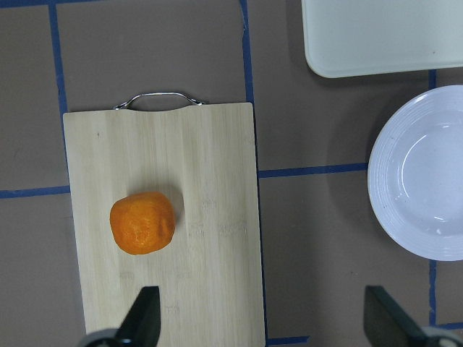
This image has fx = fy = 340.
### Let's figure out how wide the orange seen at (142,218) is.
Probably around 0.072 metres.

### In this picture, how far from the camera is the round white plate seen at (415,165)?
0.443 metres.

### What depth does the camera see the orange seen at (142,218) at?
It's 0.378 metres away.

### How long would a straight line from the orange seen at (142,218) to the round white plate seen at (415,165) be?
About 0.355 metres apart.

